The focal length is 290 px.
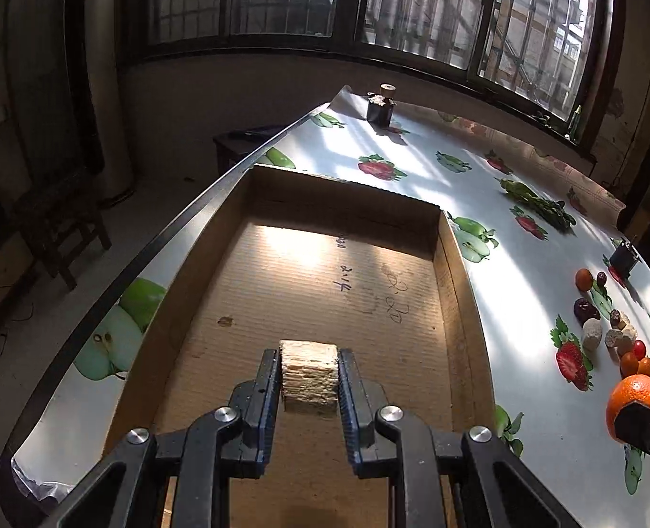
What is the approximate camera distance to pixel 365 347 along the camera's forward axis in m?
0.20

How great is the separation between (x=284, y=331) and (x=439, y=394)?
0.390ft

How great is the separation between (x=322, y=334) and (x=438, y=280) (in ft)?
0.42

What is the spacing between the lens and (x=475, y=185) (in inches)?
17.83

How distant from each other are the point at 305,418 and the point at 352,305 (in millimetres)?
95

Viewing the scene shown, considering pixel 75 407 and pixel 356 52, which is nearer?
pixel 75 407

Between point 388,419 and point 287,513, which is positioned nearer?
point 388,419

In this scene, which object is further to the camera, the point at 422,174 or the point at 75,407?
the point at 422,174

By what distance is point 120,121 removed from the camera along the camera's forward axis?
1294mm

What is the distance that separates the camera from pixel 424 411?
0.17 metres

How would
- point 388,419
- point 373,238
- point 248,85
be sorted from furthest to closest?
point 248,85, point 373,238, point 388,419

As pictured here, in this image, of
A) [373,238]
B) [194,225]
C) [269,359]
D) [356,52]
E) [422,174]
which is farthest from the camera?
[356,52]

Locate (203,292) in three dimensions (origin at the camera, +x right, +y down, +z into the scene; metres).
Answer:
(-0.090, 0.020, 0.203)

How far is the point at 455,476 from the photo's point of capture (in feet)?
0.20

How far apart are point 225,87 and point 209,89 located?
0.10 m

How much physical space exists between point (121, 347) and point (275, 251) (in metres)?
0.15

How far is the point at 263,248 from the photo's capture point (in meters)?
0.25

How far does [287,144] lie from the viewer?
395 millimetres

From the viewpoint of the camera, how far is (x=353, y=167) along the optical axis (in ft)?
1.36

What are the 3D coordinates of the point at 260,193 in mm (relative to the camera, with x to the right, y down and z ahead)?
(-66, -74, 292)

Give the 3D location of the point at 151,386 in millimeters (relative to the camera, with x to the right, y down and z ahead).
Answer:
(-100, 70, 137)

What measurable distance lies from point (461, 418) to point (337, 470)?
9.0cm

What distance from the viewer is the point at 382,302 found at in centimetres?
23.1
